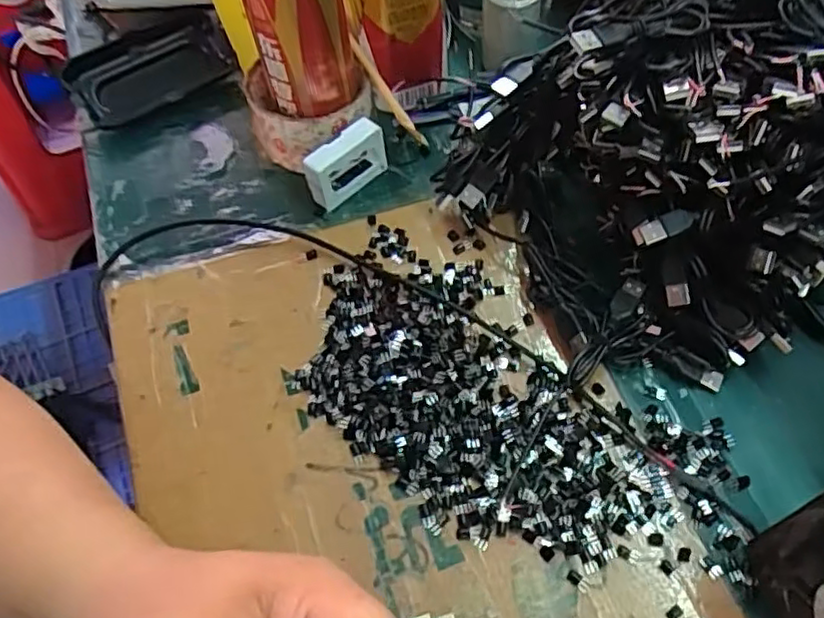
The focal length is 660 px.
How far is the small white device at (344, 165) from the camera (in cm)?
43.4
